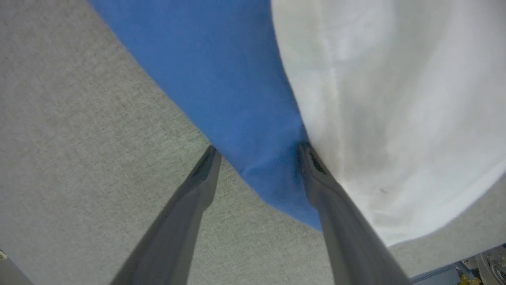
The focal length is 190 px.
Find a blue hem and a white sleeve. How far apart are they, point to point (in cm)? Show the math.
Blue hem: pixel (253, 118), depth ≈ 9.5 cm
White sleeve: pixel (395, 118), depth ≈ 8.8 cm
Difference across the image ≈ 6.6 cm
Depth difference = 9.5 − 8.8 = 0.7 cm
Total distance = √(difference across the image² + depth difference²) = √(6.6² + 0.7²) = 6.6 cm
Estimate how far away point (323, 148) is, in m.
0.10
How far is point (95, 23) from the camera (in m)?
0.09
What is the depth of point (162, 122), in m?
0.10
